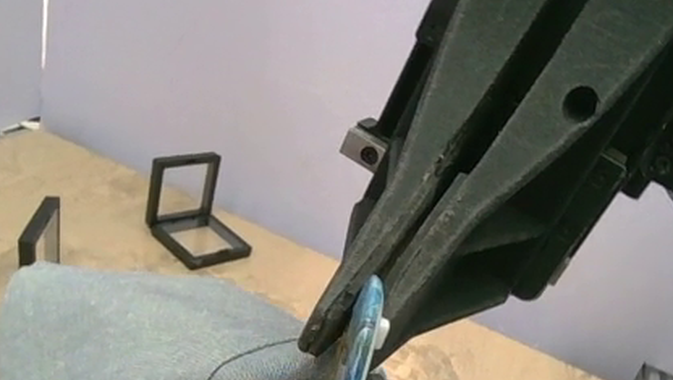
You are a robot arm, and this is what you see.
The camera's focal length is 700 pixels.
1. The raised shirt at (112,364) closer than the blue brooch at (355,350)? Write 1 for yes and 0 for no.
0
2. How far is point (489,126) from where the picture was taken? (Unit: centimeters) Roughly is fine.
About 17 centimeters.
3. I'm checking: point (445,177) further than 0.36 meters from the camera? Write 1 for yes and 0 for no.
0
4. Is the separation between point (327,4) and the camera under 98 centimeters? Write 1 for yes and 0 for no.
1
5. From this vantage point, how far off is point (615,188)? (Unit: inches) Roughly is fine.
That's 7 inches.
